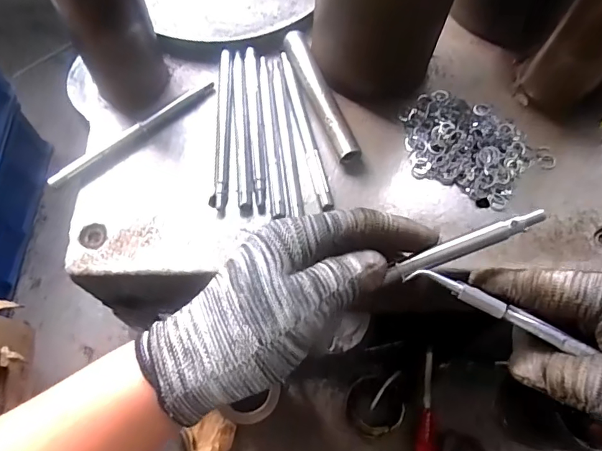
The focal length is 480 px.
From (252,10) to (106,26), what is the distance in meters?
0.151

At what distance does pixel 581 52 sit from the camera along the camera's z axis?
40.3 cm

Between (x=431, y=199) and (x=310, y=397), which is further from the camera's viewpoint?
(x=310, y=397)

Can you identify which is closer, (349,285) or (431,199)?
(349,285)

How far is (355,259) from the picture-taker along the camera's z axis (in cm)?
25.9

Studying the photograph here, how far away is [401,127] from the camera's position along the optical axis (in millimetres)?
435

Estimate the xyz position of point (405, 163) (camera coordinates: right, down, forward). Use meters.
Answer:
(0.091, -0.054, 0.419)

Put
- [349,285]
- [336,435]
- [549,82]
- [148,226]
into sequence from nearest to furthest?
[349,285], [148,226], [549,82], [336,435]

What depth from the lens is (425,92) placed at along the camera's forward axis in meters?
0.449

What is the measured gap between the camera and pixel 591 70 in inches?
16.17

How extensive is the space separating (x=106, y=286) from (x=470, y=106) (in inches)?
14.56

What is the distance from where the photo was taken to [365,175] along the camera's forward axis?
41.5 centimetres

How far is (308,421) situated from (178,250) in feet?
1.537

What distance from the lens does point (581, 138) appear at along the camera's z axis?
17.19 inches

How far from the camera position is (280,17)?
456 mm

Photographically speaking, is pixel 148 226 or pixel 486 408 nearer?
pixel 148 226

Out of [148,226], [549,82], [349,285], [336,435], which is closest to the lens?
[349,285]

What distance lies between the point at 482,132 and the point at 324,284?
255 mm

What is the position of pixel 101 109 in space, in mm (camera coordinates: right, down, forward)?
(-182, -106, 439)

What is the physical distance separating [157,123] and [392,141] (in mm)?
208

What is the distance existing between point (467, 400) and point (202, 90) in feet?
2.027

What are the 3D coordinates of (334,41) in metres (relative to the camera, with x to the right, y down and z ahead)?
(0.028, -0.155, 0.405)

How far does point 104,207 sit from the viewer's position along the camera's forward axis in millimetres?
394
